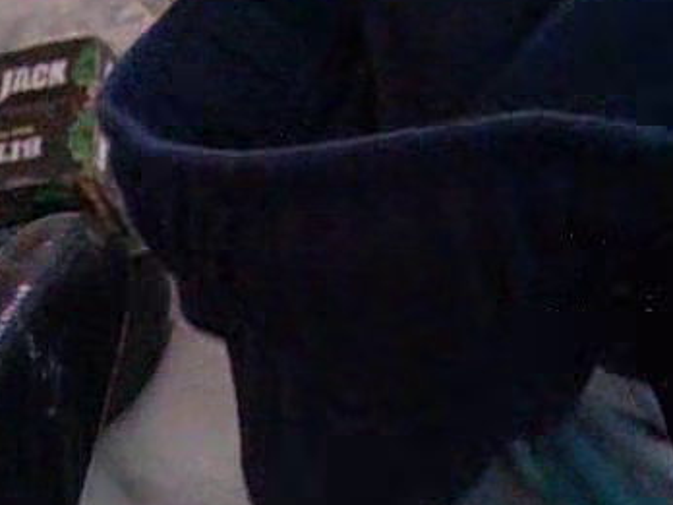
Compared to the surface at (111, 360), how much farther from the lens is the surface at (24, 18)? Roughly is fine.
937 mm
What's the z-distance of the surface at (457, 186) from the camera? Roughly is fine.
75 mm
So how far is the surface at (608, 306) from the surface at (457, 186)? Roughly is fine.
24 mm
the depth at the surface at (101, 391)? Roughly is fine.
85 mm
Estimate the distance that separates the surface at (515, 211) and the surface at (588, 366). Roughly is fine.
28 mm
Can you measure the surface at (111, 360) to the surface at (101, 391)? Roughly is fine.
4 mm
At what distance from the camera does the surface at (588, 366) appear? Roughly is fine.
93 mm
